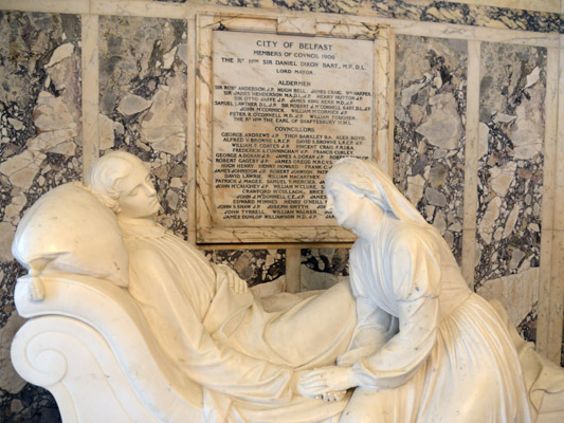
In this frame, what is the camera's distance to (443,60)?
417 centimetres

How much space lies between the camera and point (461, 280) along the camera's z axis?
2.68 meters

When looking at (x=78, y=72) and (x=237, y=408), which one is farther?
(x=78, y=72)

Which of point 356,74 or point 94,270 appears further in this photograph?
point 356,74

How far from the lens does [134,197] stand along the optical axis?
274 centimetres

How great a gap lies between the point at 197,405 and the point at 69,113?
2146 mm

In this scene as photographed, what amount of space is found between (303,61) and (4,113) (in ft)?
6.29

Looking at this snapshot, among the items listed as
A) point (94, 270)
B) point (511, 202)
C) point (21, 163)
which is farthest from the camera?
point (511, 202)

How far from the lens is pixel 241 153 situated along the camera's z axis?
392 centimetres

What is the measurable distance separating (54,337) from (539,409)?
2082 mm

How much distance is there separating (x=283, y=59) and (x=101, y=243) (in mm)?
2094

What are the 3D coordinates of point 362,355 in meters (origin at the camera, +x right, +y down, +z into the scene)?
(0.35, 0.64, 2.58)

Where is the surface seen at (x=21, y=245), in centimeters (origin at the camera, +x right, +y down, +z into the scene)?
(-100, 13, 227)

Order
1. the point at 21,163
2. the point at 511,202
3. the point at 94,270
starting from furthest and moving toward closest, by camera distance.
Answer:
the point at 511,202, the point at 21,163, the point at 94,270

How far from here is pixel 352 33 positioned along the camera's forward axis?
4003mm

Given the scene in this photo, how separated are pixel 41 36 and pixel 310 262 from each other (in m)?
2.24

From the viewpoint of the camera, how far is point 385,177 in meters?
2.59

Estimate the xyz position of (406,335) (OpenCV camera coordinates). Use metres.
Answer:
(0.51, 0.51, 2.38)

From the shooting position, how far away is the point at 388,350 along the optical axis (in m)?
2.40

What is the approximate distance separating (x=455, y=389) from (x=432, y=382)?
10cm

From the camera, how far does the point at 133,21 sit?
3.74 meters

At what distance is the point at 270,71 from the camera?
393 cm

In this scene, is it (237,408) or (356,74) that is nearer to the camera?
(237,408)
